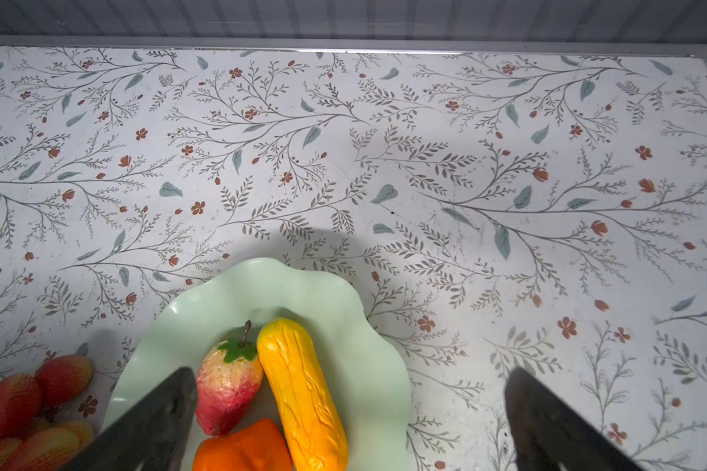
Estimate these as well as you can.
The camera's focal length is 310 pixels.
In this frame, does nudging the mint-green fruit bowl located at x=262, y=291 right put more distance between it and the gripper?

No.

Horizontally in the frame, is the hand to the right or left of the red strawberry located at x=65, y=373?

right

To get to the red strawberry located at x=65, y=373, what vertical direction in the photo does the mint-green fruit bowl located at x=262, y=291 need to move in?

down

